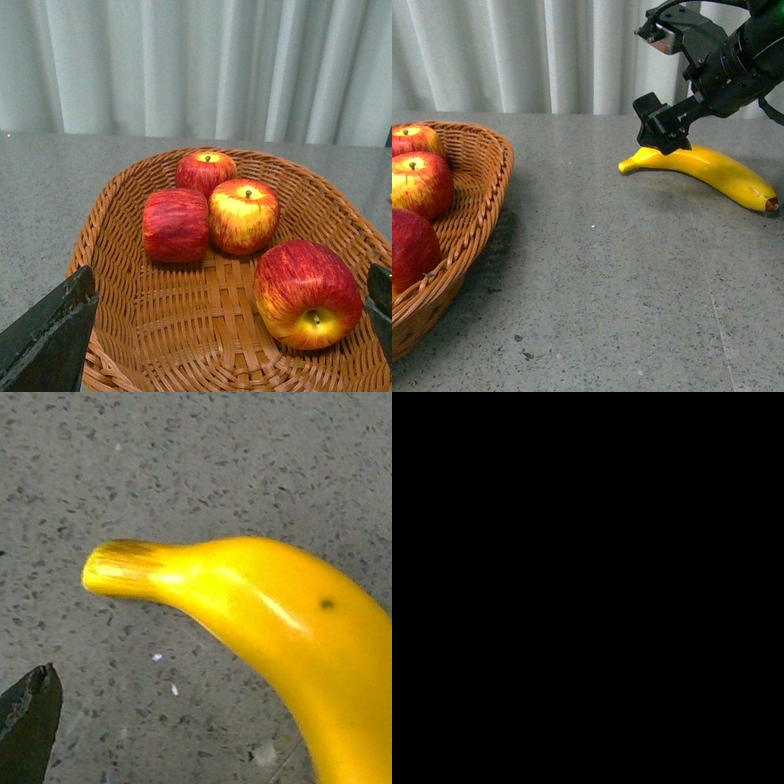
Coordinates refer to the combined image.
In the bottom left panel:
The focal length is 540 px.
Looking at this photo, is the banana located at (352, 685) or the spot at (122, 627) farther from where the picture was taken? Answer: Of the banana located at (352, 685) and the spot at (122, 627), the more remote from the camera is the spot at (122, 627).
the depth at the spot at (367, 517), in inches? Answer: The camera is separated from the spot at (367, 517) by 7.2 inches.
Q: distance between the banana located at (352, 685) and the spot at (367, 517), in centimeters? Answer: The Euclidean distance from the banana located at (352, 685) to the spot at (367, 517) measures 7.3 centimeters.
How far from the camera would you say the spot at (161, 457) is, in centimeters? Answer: The range from the camera to the spot at (161, 457) is 18.2 centimeters.
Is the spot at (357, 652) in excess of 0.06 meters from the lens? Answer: yes
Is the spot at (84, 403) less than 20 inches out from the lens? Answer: yes
